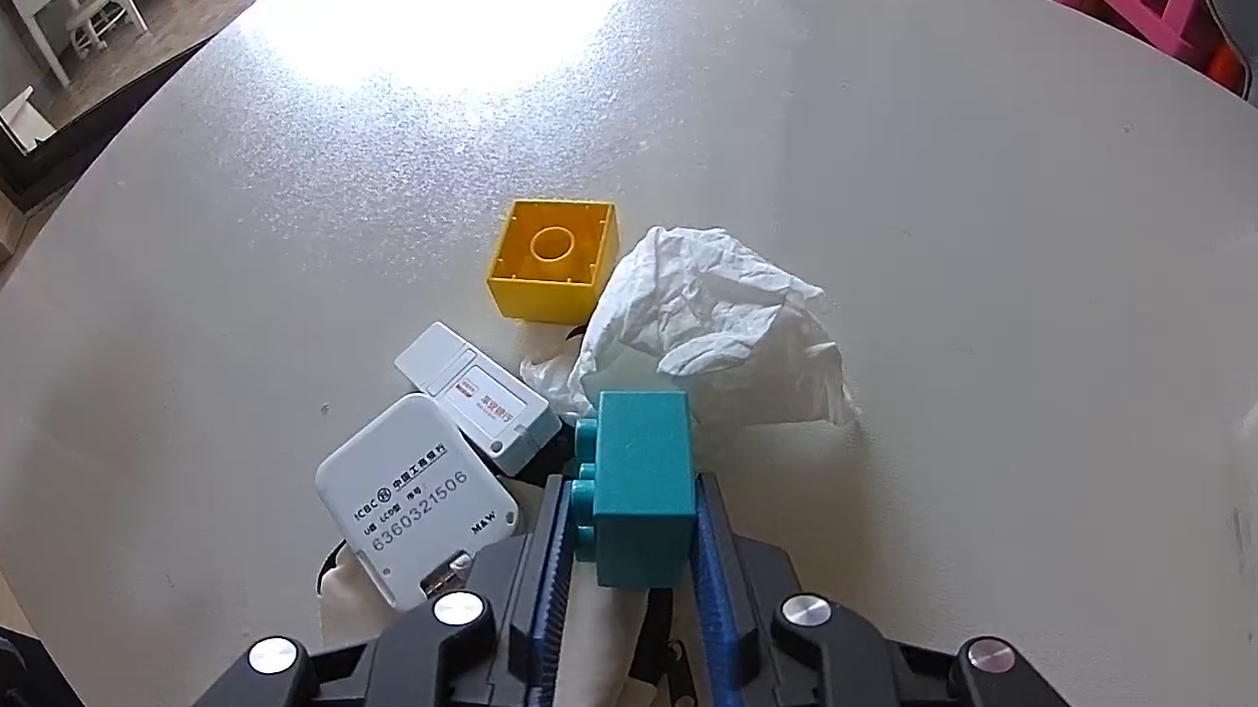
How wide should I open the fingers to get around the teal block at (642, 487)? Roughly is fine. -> Around 1 inch.
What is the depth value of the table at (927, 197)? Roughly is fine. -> Around 8 inches.
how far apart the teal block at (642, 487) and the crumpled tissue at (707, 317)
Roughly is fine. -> Around 2 inches.
